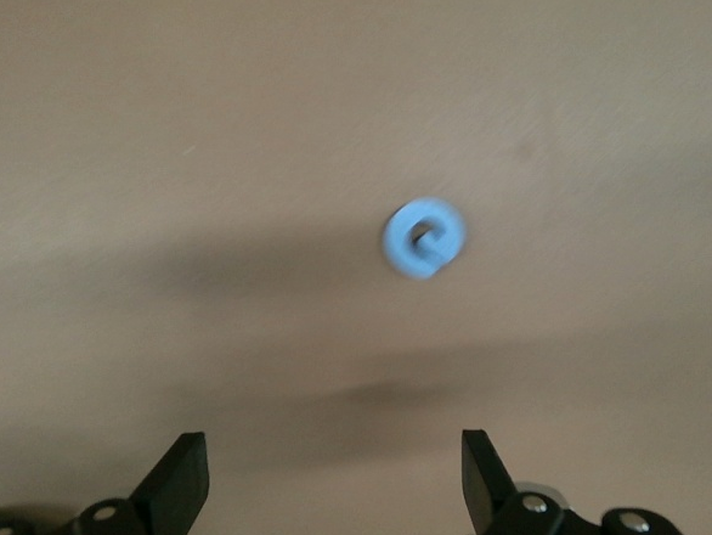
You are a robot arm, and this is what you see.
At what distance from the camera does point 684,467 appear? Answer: about 21.6 cm
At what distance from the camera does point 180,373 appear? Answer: about 22.5 cm
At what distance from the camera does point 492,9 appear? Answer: about 19.9 cm
